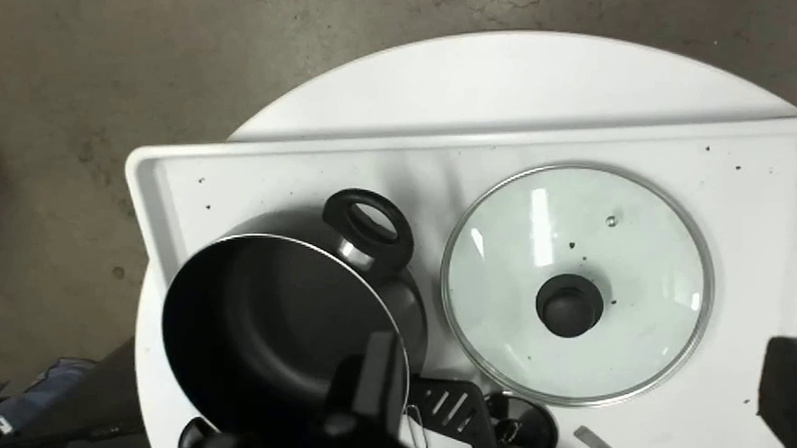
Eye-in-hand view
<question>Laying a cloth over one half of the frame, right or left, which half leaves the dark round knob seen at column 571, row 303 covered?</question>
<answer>right</answer>
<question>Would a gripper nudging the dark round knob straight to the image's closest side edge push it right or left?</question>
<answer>right</answer>
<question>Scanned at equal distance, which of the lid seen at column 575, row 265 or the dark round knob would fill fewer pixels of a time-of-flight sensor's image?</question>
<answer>the dark round knob</answer>
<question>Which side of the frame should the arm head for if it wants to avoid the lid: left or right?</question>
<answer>left</answer>
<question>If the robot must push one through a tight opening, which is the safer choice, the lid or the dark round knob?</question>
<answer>the dark round knob</answer>
